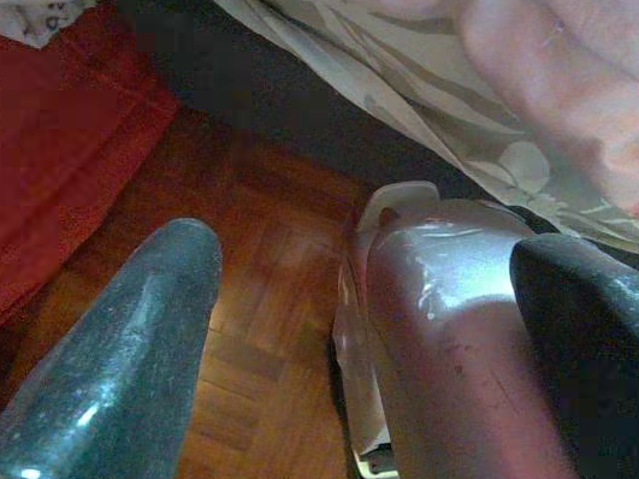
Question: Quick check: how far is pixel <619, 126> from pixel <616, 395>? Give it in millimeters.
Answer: 111

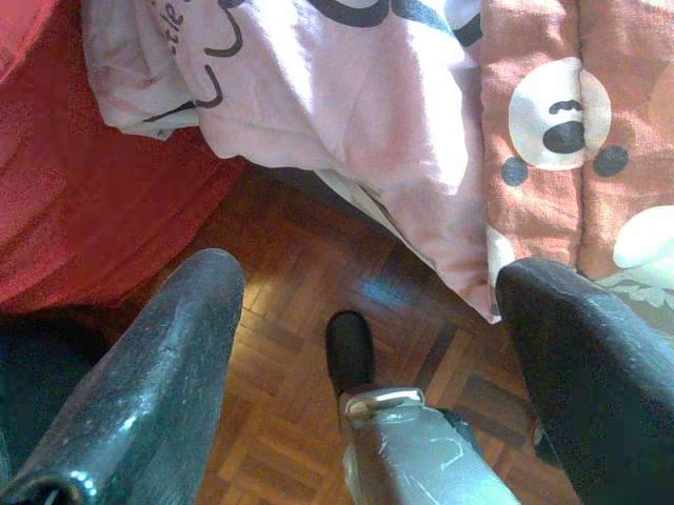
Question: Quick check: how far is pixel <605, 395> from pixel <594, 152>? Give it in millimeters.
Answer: 163

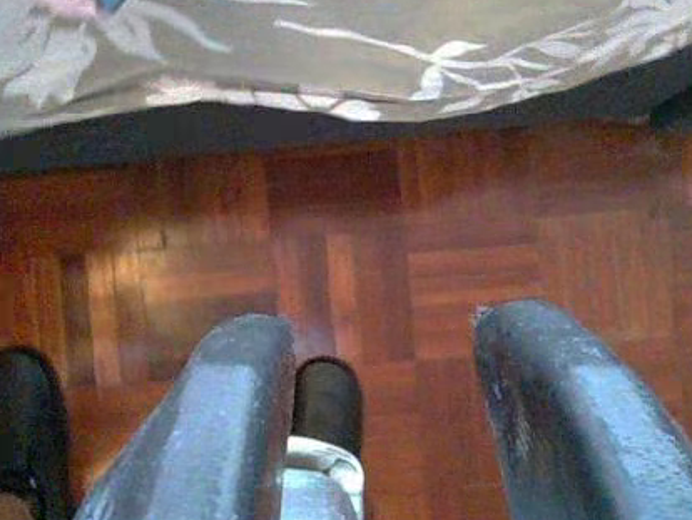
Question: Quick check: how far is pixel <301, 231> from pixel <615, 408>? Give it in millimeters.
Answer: 619

